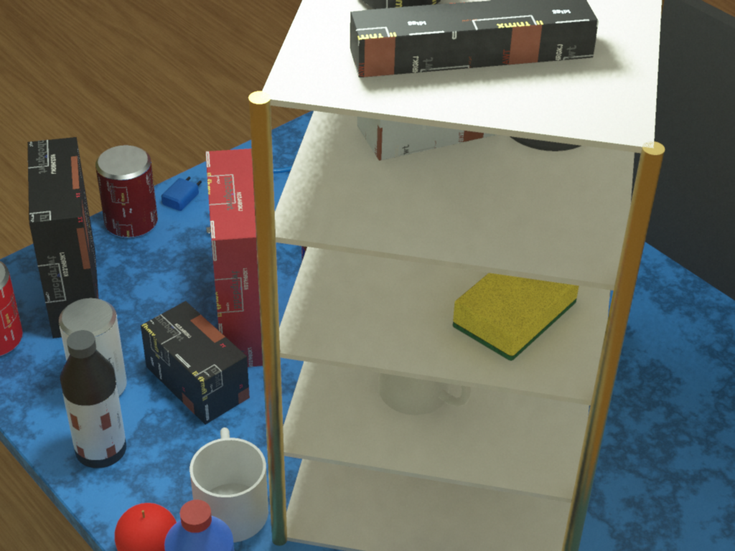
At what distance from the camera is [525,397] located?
139.5 cm

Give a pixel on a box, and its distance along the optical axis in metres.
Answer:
[235, 249], 1.493 metres

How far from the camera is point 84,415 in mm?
1443

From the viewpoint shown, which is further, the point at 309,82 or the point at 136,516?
the point at 136,516

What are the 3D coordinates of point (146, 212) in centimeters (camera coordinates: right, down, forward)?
(-30.2, -8.6, 178.3)

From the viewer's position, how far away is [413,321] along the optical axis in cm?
127.1

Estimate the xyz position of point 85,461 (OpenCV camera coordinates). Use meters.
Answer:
(-0.325, 0.214, 1.503)

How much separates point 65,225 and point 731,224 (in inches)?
32.87

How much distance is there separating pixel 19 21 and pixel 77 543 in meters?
1.80

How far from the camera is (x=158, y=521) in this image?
1.38m

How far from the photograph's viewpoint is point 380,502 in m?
1.47

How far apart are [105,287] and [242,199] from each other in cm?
29.9

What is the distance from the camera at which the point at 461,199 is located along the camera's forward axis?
1180 millimetres

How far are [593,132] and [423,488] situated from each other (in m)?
0.60

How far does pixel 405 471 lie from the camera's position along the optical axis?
1.32m

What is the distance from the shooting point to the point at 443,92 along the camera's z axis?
1050 mm

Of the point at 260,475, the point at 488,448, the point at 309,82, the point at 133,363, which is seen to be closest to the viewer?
the point at 309,82

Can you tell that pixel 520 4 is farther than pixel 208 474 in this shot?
No
